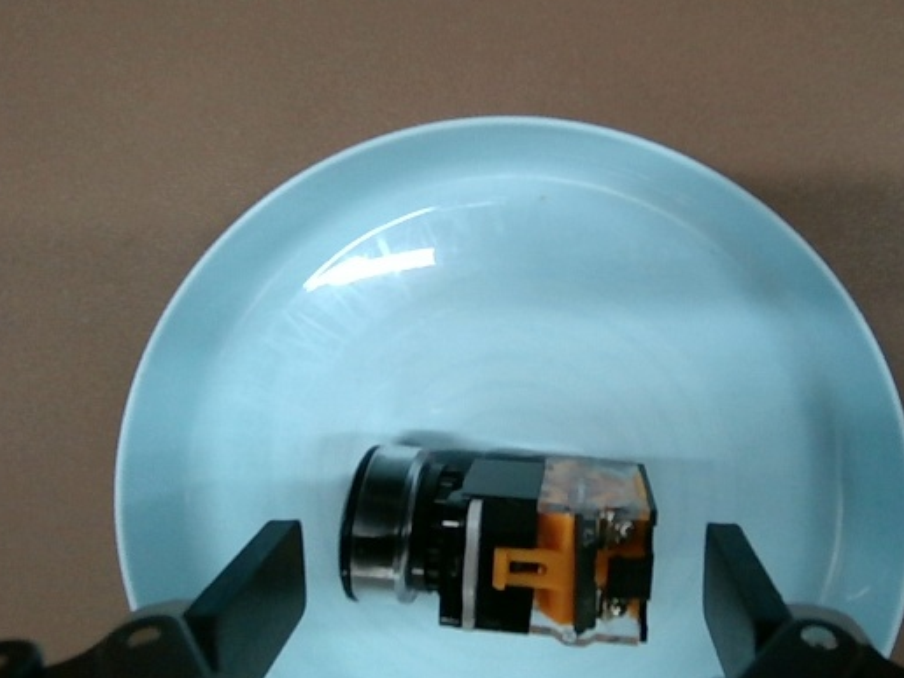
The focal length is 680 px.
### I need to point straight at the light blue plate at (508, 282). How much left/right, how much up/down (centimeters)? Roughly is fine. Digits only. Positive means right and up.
(0, 7)

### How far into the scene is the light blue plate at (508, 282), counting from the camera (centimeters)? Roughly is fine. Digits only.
16

